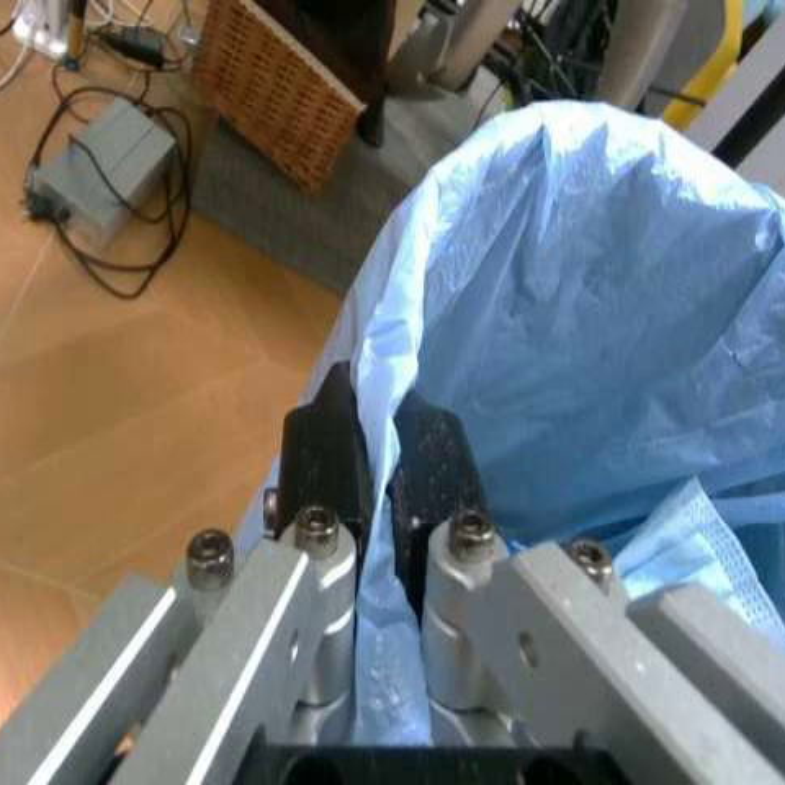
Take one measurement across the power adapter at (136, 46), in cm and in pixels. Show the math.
Real span ≈ 11.7 cm
Edges: (110, 46), (164, 46)
Apparent span = 164 − 110 = 54 px
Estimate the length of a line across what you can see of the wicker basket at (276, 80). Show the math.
Real span ≈ 17.8 cm
Edges: (235, 126), (305, 49)
Apparent span = √((305 − 235)² + (126 − 49)²) = 104 px
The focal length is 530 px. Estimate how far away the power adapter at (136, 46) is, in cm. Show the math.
Distance = focal length × real span ÷ apparent span = 530 × 11.7 ÷ 54 = 114.8 cm
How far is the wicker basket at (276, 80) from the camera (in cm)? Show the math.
Distance = focal length × real span ÷ apparent span = 530 × 17.8 ÷ 104 = 90.7 cm
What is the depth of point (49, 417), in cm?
75.8
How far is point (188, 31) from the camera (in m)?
1.27
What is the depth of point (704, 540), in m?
0.19
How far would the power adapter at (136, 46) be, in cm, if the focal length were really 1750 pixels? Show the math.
Distance = focal length × real span ÷ apparent span = 1750 × 11.7 ÷ 54 = 379.2 cm
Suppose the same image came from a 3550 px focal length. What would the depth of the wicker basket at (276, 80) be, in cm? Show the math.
Distance = focal length × real span ÷ apparent span = 3550 × 17.8 ÷ 104 = 607.6 cm
